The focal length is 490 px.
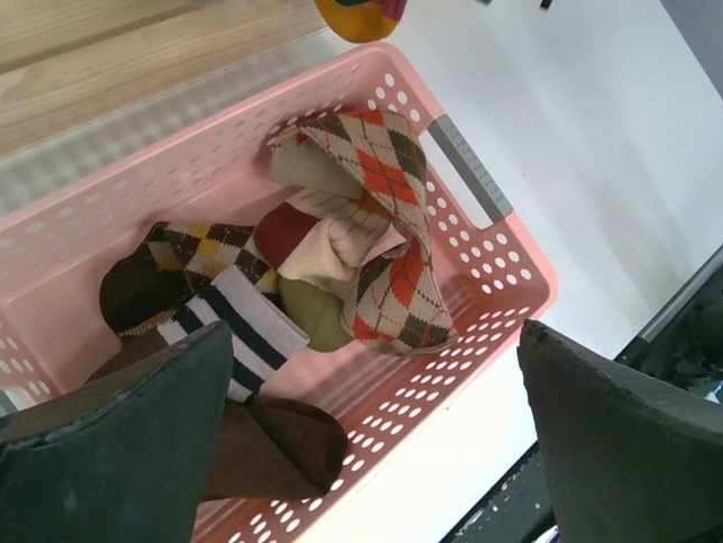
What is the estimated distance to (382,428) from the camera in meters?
0.293

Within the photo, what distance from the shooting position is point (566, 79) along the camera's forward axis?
482 millimetres

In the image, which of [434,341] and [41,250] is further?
[434,341]

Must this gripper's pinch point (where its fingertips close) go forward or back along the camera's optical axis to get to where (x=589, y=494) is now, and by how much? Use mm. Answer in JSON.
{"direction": "back", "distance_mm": 51}

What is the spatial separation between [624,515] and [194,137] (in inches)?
10.16

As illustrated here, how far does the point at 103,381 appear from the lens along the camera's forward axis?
101mm

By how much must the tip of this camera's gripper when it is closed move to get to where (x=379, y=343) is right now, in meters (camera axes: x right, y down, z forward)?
(0.008, 0.032, 0.190)

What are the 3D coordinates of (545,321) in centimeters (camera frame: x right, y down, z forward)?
(15.9, 4.4, 41.3)

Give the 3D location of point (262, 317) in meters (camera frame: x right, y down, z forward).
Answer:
(-0.058, 0.027, 0.288)

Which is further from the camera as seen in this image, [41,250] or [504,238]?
[504,238]

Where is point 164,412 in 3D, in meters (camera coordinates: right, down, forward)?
(-0.041, 0.029, 0.103)

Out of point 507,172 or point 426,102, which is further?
point 507,172

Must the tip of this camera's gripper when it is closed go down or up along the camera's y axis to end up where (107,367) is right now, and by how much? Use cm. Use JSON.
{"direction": "down", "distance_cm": 3.4}

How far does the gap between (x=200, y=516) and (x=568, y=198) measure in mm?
397

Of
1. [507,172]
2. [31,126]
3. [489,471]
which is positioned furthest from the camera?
[507,172]

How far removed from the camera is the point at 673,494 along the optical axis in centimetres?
6.9

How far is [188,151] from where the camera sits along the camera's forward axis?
0.909 feet

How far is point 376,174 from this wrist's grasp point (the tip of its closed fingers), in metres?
0.165

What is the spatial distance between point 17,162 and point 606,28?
561 millimetres

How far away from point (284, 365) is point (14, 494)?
10.81 inches

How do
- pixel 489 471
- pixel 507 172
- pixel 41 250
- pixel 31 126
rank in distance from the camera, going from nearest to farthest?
pixel 41 250, pixel 31 126, pixel 489 471, pixel 507 172

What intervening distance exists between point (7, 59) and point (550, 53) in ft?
1.499

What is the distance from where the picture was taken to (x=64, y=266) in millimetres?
301

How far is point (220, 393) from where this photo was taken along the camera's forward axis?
5.42 inches

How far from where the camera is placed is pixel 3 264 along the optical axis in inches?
9.99

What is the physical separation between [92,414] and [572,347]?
0.327 feet

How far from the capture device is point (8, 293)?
0.285 meters
